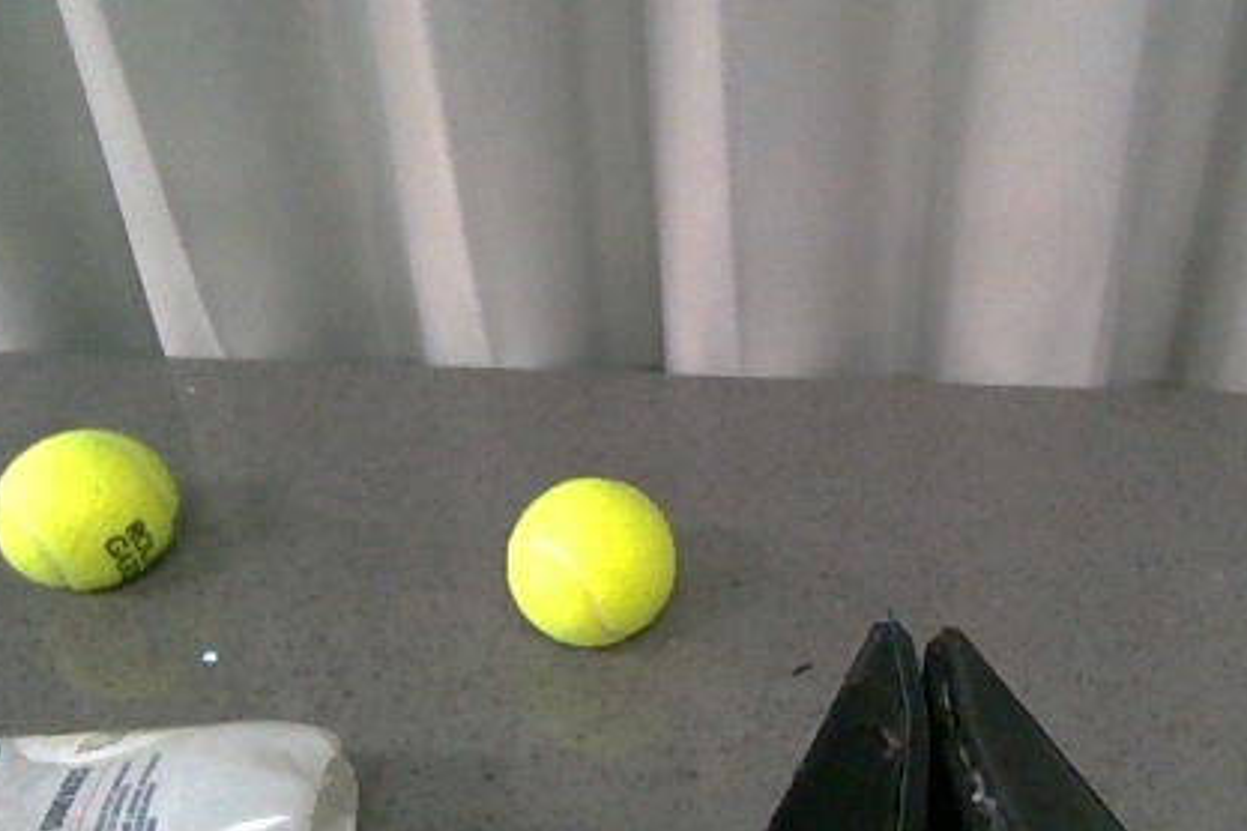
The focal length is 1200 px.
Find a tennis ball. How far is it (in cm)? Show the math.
Position in the image: (85, 506)
Edges: (83, 431), (83, 590)
Span in the image = 590 - 431 = 159 px
Actual span ≈ 6.8 cm
Depth = focal length * actual span / span in the image = 1200 * 6.8 / 159 = 51.3 cm
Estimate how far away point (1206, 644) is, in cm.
50.6
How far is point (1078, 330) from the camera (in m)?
0.67
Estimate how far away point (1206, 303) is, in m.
0.69
